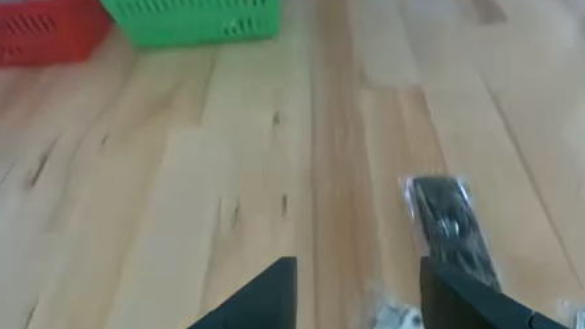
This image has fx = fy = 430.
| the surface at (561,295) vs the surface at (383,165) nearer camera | the surface at (561,295) |
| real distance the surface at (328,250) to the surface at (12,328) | 154 mm |
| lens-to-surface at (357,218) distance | 225 mm |
